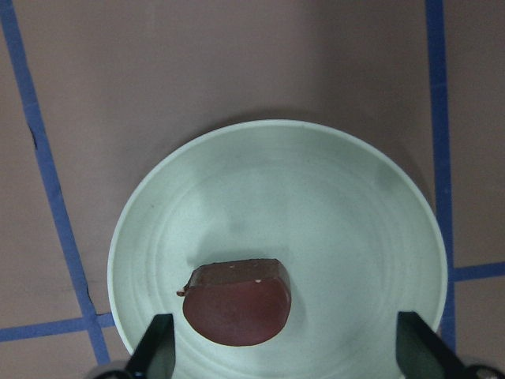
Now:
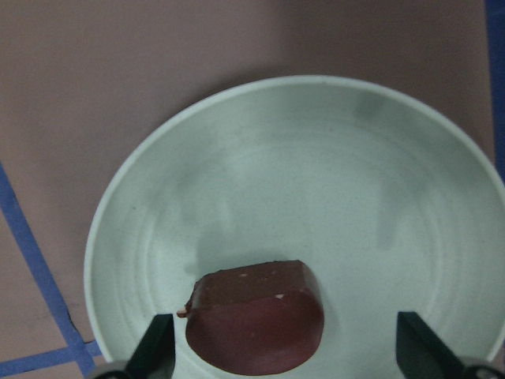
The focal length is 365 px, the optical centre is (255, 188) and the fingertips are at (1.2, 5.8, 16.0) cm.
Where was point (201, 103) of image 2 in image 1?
[213, 132]
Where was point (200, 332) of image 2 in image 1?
[194, 305]
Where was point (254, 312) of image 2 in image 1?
[237, 291]
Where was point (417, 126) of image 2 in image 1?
[372, 164]
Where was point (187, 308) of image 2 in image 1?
[185, 288]
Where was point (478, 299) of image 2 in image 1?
[417, 305]
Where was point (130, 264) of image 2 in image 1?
[143, 251]
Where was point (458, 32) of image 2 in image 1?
[409, 97]
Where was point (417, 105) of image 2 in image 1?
[369, 148]
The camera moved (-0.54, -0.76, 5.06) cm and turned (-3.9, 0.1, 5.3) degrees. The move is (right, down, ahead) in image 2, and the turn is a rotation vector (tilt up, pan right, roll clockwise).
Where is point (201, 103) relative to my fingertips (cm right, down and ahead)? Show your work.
Same point in image 1: (213, 132)
Lens distortion: small
Corrected for the turn = (213, 132) rotated by (3.9, -0.1, -5.3) degrees = (206, 111)
Shift in y = 111 - 103 = 8 px, too small to triangulate
Depth by eye ≈ 14.1 cm
Right of the camera = (x - centre x) · depth / focal length = (201 - 255) · 14.1 / 365 = -2.1 cm
Down from the camera = (y - centre y) · depth / focal length = (103 - 188) · 14.1 / 365 = -3.3 cm
From the fingertips = (right, down, depth) - fingertips = (-2.1, -3.3, 14.1) - (1.2, 5.8, 16.0) = (-3.3, -9.1, -1.9) cm
Would closing now pinch that exact spot? no
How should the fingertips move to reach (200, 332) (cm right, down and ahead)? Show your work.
Same point in image 1: (194, 305)
Lens distortion: small
Corrected for the turn = (194, 305) rotated by (3.9, -0.1, -5.3) degrees = (204, 283)
Shift in y = 283 - 332 = -49 px
Pixels from centre = 283 - 188 = 95 px
Depth = (focal length · move down - pixels from centre · move ahead) / shift = (365 · (-0.76) - 95 · 5.06) / (-49) = (-277.4 - 480.7) / (-49) = -758.1 / (-49) = 15.5 cm
Right of the camera = (x - centre x) · depth / focal length = (200 - 255) · 15.5 / 365 = -2.3 cm
Down from the camera = (y - centre y) · depth / focal length = (332 - 188) · 15.5 / 365 = 6.1 cm
From the fingertips = (right, down, depth) - fingertips = (-2.3, 6.1, 15.5) - (1.2, 5.8, 16.0) = (-3.5, 0.3, -0.5) cm
Would closing now pinch that exact spot? maybe
